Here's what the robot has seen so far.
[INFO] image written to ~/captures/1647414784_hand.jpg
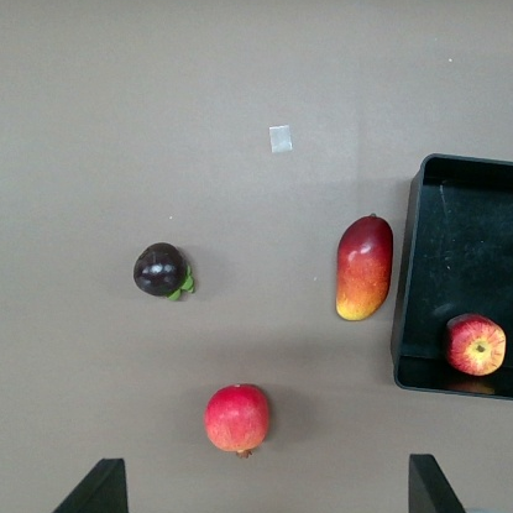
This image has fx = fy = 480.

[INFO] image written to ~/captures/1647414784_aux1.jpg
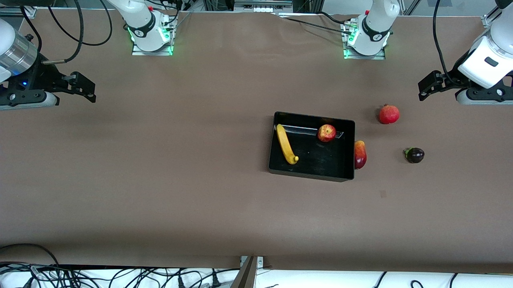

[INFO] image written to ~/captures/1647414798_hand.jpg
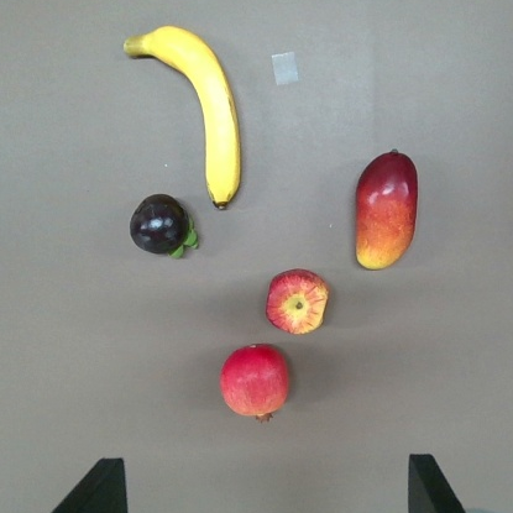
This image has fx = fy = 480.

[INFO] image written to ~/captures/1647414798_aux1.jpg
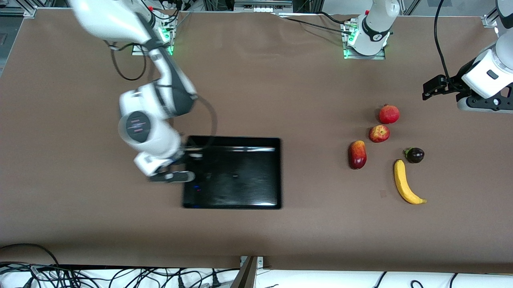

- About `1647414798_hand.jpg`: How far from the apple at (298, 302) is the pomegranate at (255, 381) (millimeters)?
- Somewhere around 98 mm.
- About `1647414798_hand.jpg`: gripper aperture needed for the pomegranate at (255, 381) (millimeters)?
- I'd say 76 mm.
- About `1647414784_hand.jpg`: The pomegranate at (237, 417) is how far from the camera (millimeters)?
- It's about 550 mm away.
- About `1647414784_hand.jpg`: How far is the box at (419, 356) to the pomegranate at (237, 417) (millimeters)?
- It comes to 233 mm.
